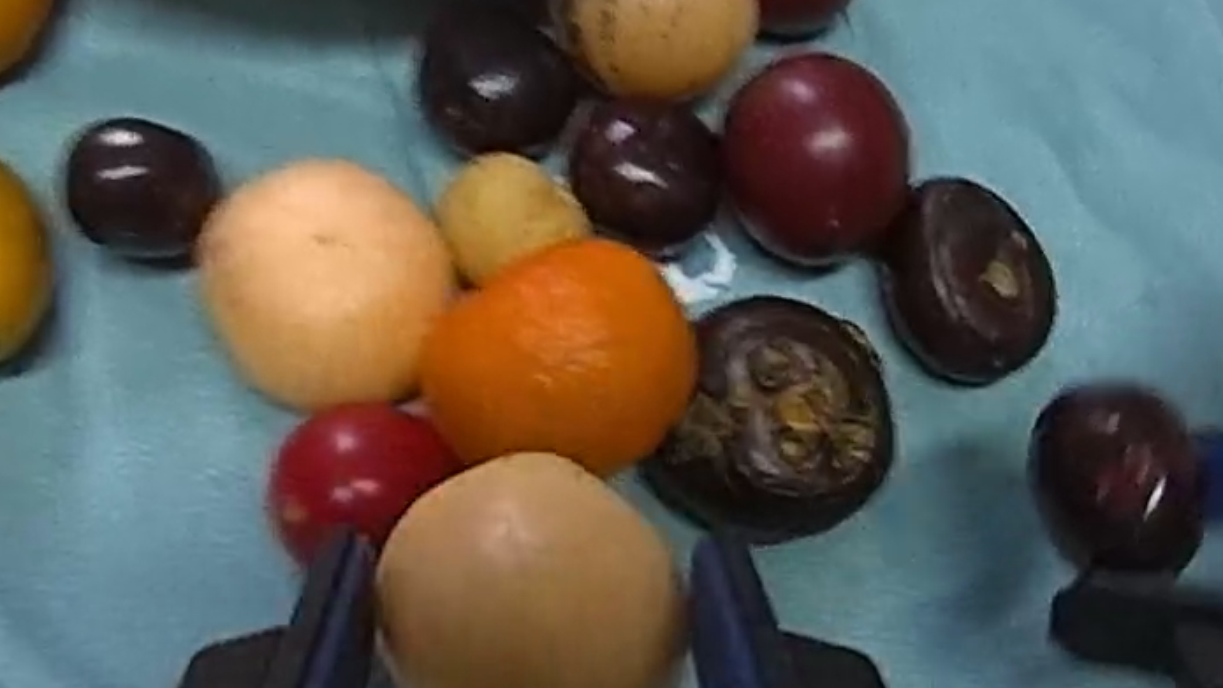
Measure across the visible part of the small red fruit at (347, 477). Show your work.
Actual size: about 2.9 cm
Edge pixels: (282, 541), (412, 414)
Size in pixels = sqrt((412 - 282)^2 + (541 - 414)^2) = 182 px
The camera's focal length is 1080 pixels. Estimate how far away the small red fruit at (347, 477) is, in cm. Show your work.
Depth = focal length * actual size / size in pixels = 1080 * 2.9 / 182 = 17.2 cm
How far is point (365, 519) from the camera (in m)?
0.164
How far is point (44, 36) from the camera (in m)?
0.215
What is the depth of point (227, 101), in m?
0.215
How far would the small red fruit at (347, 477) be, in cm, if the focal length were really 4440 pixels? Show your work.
Depth = focal length * actual size / size in pixels = 4440 * 2.9 / 182 = 70.7 cm
